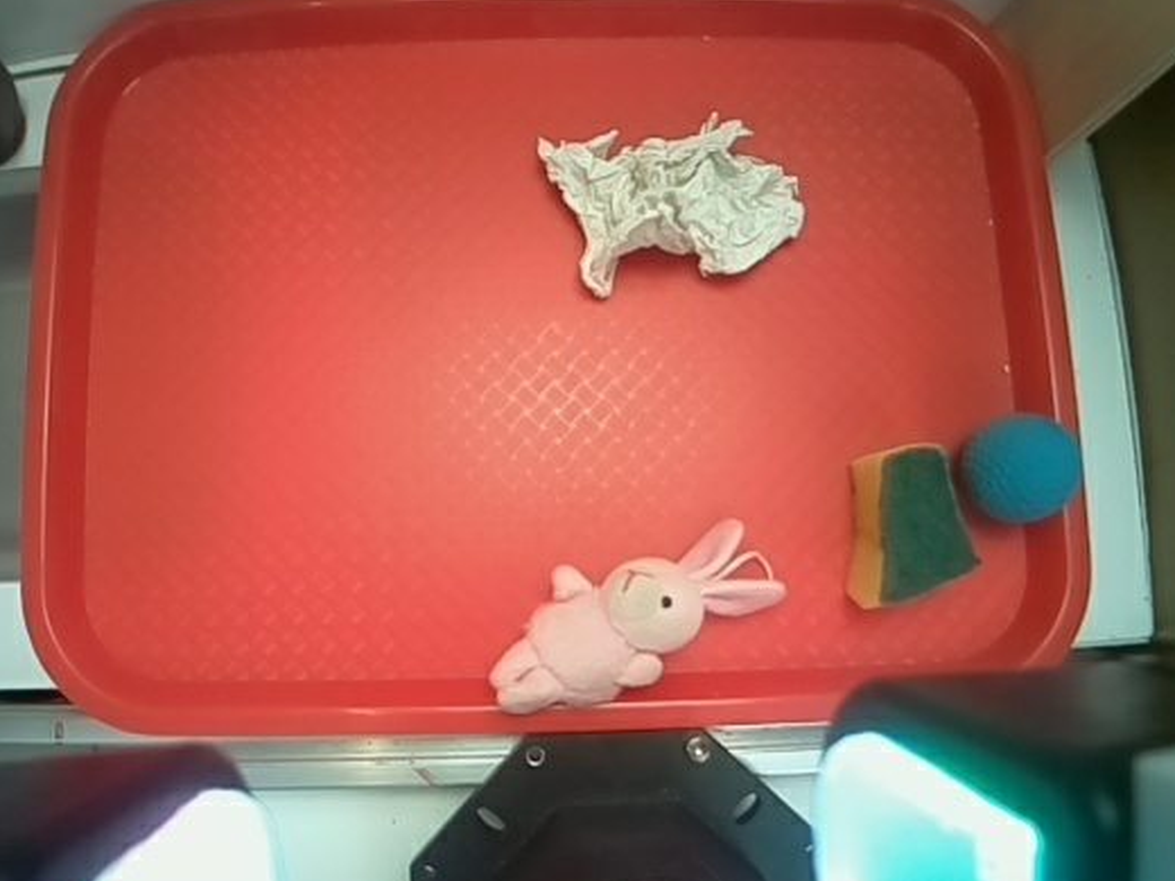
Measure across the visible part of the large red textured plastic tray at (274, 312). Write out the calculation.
Actual size ≈ 40.4 cm
Edge pixels: (30, 369), (1064, 337)
Apparent size = √((1064 - 30)² + (369 - 337)²) = 1034 px
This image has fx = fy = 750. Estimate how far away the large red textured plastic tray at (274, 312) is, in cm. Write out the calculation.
Distance = focal length · actual size / apparent size = 750 · 40.4 / 1034 = 29.3 cm
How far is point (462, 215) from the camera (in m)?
0.298
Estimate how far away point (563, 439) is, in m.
0.292
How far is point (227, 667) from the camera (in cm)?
28.3
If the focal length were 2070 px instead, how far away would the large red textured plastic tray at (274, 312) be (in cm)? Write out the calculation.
Distance = focal length · actual size / apparent size = 2070 · 40.4 / 1034 = 80.9 cm
